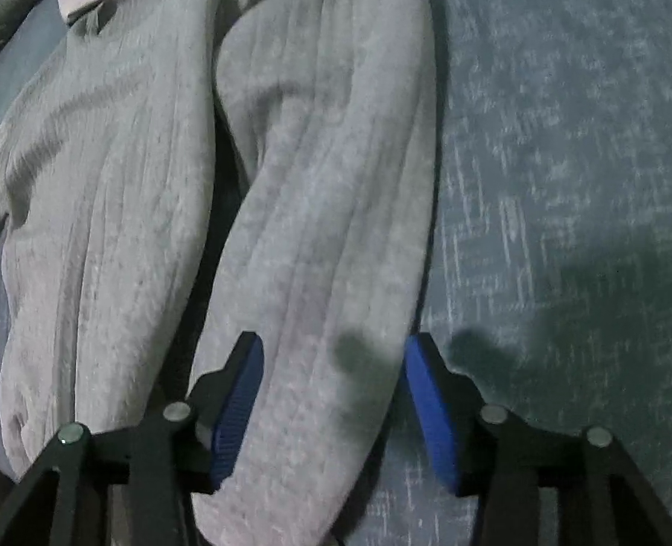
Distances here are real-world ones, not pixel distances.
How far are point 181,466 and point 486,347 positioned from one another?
4.89 inches

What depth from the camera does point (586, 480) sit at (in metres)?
0.05

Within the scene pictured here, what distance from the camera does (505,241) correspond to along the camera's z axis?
0.487 ft

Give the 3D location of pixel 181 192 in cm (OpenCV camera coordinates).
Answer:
(-8.4, -4.3, 18.6)

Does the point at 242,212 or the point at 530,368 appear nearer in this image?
the point at 530,368

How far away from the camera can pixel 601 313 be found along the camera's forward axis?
0.413ft

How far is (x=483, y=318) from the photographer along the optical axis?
0.486ft

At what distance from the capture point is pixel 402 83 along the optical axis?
14.8 centimetres

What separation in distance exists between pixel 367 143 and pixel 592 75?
12.4 centimetres

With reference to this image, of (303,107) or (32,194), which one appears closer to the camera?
(303,107)

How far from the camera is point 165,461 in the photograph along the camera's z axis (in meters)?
0.06

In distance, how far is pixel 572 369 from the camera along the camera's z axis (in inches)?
5.03

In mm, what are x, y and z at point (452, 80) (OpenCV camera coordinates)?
(61, -99, 168)

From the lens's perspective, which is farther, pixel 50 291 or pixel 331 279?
pixel 50 291

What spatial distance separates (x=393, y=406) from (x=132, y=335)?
0.447 feet

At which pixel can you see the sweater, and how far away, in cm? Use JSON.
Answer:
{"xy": [107, 195], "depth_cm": 24.2}

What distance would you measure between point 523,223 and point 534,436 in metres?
0.10

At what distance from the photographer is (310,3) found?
0.17 meters
